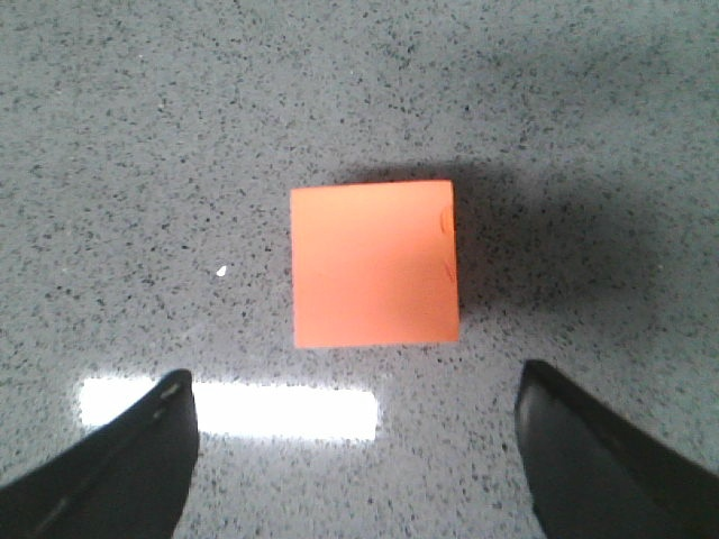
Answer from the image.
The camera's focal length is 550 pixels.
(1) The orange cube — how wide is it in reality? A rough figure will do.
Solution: approximately 6 cm
